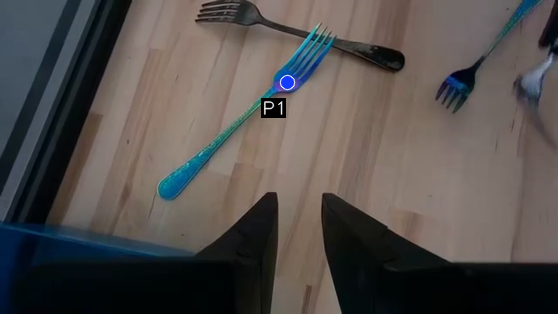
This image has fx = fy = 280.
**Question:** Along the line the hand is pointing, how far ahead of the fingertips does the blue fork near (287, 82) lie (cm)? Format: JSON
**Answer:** {"estimate_cm": 16.8}

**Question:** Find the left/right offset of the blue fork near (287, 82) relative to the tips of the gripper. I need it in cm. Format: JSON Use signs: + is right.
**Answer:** {"right_cm": -0.5}

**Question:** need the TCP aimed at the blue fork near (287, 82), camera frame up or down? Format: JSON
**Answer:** {"estimate": "up"}

